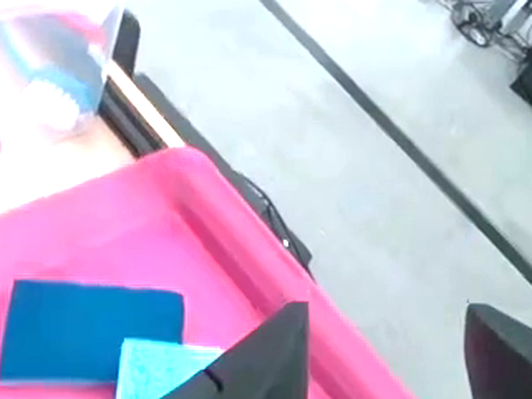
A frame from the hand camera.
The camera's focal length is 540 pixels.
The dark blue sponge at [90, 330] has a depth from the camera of 13 inches.
